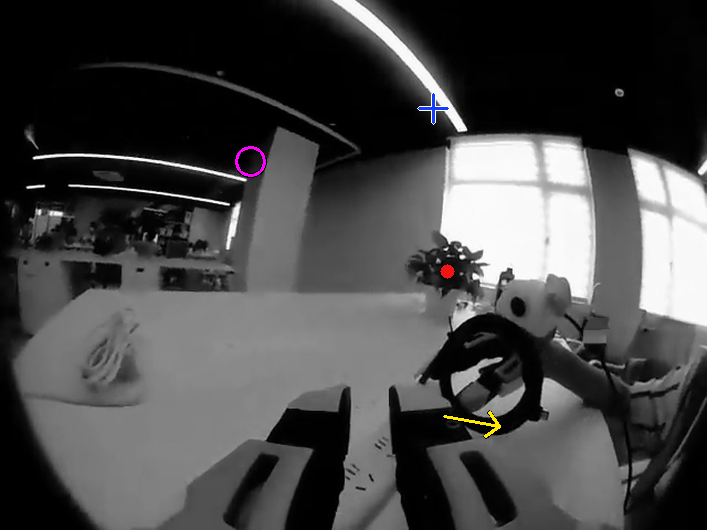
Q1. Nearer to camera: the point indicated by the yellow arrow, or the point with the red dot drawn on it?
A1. The nearer one is the point indicated by the yellow arrow.

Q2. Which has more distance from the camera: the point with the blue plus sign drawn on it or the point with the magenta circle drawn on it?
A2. The more distant is the point with the magenta circle drawn on it.

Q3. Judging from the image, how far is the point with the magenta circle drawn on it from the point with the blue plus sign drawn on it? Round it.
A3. About 2.4 m apart.

